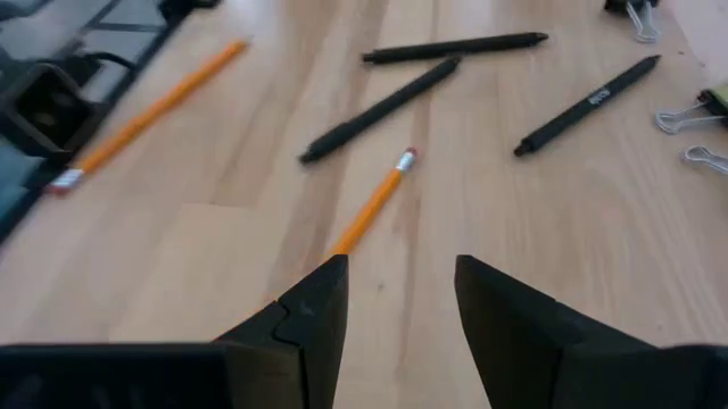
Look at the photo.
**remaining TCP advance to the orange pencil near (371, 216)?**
About 3.6 inches.

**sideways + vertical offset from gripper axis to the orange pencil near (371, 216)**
Left: 0.3 inches and down: 0.8 inches.

